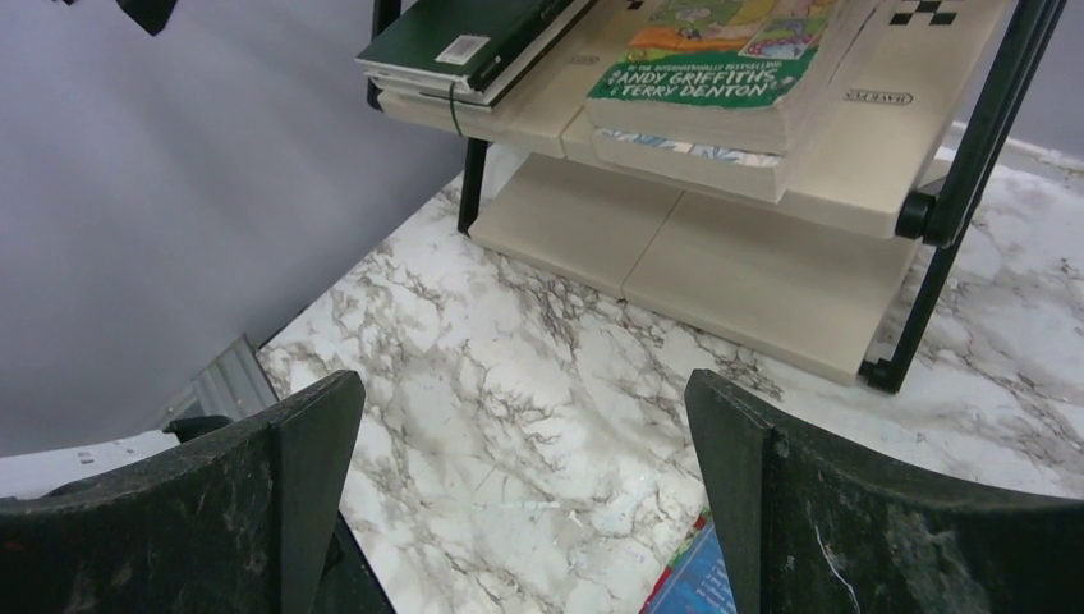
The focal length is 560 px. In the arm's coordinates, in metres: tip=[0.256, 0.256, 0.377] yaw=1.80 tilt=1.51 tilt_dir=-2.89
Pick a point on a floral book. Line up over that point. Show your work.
Floral book: at (702, 582)
Going straight down, the gripper lands at: (681, 586)
Gap right in the picture ≈ 0.015 m
Gap up in the picture ≈ 0.002 m
Picture right, in the arm's axes = (cos(yaw), sin(yaw)) = (cos(1.80), sin(1.80)) = (-0.227, 0.974)
Picture up, in the arm's axes = (-sin(yaw), cos(yaw)) = (-0.974, -0.227)
Move = gap right × picture right + gap up × picture up = 0.015 × (-0.227, 0.974) + 0.002 × (-0.974, -0.227) = (-0.005, 0.014) m
New position = tip + move = (0.256, 0.256) + (-0.005, 0.014) = (0.251, 0.270) m
Distance to move = √((-0.005)² + 0.014²) = 0.015 m
Lined up to begin with (within 0.02 m)? 0.015 < 0.02, so yes
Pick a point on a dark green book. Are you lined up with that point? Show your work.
Dark green book: at (453, 41)
Going straight down, the gripper lands at: (681, 586)
Gap right in the picture ≈ -0.086 m
Gap up in the picture ≈ 0.347 m
Picture right, in the arm's axes = (cos(yaw), sin(yaw)) = (cos(1.80), sin(1.80)) = (-0.227, 0.974)
Picture up, in the arm's axes = (-sin(yaw), cos(yaw)) = (-0.974, -0.227)
Move = gap right × picture right + gap up × picture up = -0.086 × (-0.227, 0.974) + 0.347 × (-0.974, -0.227) = (-0.318, -0.163) m
New position = tip + move = (0.256, 0.256) + (-0.318, -0.163) = (-0.062, 0.093) m
Distance to move = √((-0.318)² + (-0.163)²) = 0.357 m
Lined up (within 0.02 m)? 0.357 ≥ 0.02, so no
